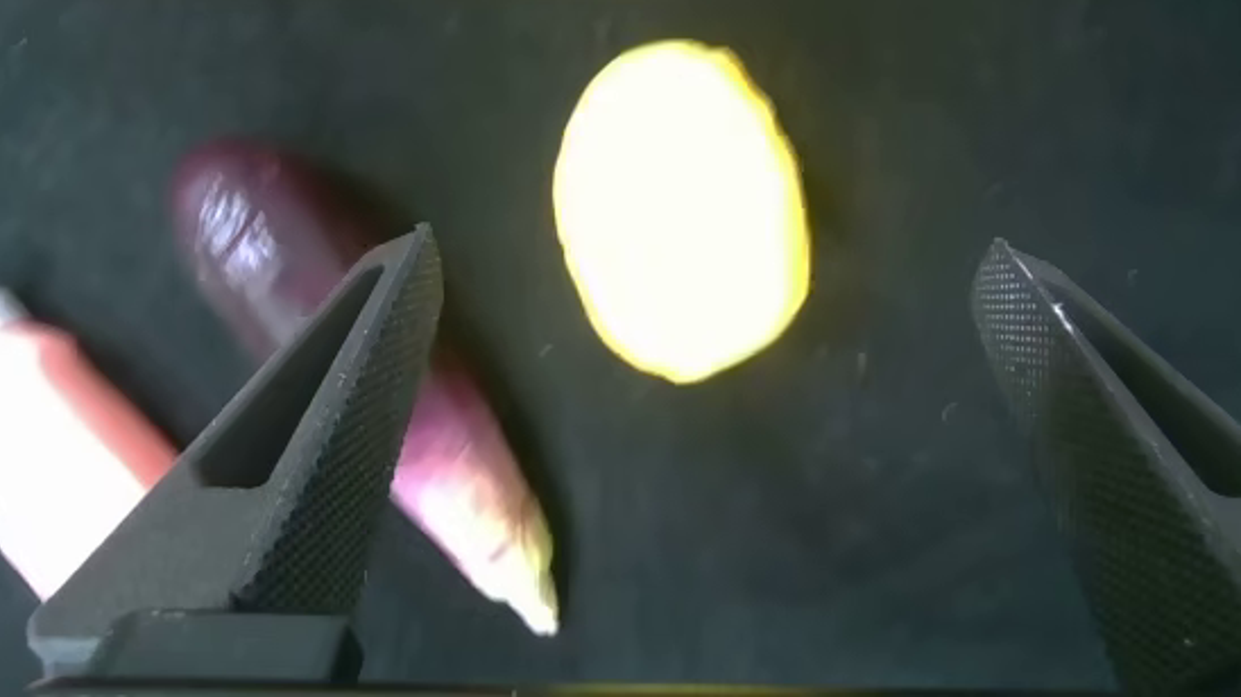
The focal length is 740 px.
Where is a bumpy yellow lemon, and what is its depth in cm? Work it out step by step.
Location: (673, 191)
Opposite edges: (628, 54), (731, 363)
Apparent size = √((731 - 628)² + (363 - 54)²) = 326 px
True size ≈ 7.4 cm
Depth = focal length × true size / apparent size = 740 × 7.4 / 326 = 16.8 cm
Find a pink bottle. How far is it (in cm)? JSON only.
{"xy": [50, 446], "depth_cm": 21.2}
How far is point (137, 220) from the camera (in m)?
0.224
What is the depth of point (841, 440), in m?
0.219
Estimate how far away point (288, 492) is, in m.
0.075
